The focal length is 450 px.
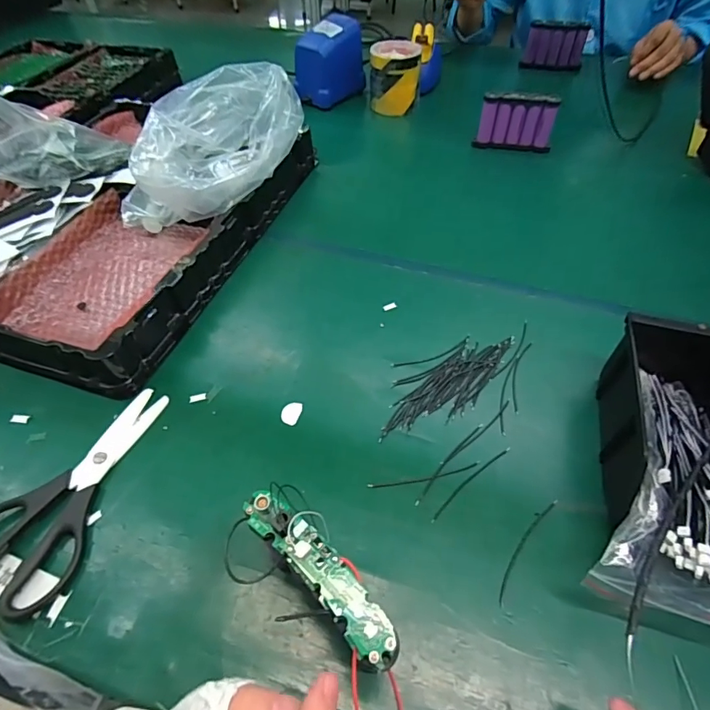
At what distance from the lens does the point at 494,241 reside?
25.63 inches

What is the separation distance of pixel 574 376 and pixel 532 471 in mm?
122

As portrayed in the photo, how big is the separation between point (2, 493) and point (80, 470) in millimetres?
65

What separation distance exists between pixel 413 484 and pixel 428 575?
70 mm

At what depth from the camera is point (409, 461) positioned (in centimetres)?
38.6

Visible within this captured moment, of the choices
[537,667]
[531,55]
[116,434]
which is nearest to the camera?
[537,667]

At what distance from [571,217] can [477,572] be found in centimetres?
56.4

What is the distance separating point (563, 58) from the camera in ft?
3.142

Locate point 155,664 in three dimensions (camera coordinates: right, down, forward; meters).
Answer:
(-0.133, 0.205, 0.299)

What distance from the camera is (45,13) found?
54.71 inches

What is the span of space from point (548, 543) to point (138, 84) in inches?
38.42

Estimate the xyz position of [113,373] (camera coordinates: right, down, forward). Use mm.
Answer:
(-225, 17, 419)

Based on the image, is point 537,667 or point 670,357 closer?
point 537,667

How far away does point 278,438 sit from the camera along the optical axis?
1.328ft

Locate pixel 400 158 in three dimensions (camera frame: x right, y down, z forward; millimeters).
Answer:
(78, -338, 774)

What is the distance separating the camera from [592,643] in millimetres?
302

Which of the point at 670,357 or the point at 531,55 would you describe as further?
the point at 531,55

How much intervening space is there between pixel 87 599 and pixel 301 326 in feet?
0.984

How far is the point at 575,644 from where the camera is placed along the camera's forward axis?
0.991 feet

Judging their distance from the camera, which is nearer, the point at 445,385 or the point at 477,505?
the point at 477,505

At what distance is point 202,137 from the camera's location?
1.772 ft

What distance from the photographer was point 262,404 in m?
0.429

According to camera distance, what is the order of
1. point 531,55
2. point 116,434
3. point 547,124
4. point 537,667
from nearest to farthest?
1. point 537,667
2. point 116,434
3. point 547,124
4. point 531,55
